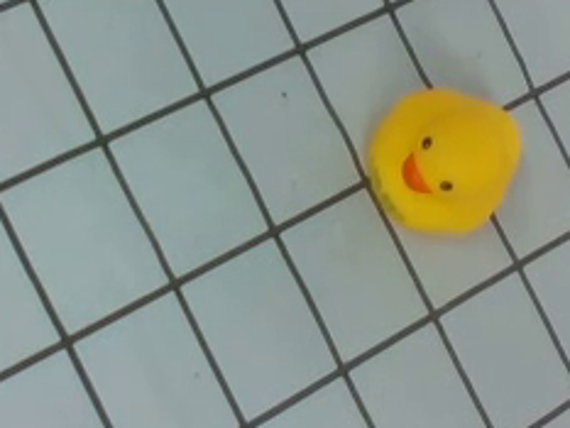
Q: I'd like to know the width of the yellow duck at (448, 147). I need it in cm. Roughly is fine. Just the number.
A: 4
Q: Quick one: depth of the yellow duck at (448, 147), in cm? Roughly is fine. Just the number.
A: 45
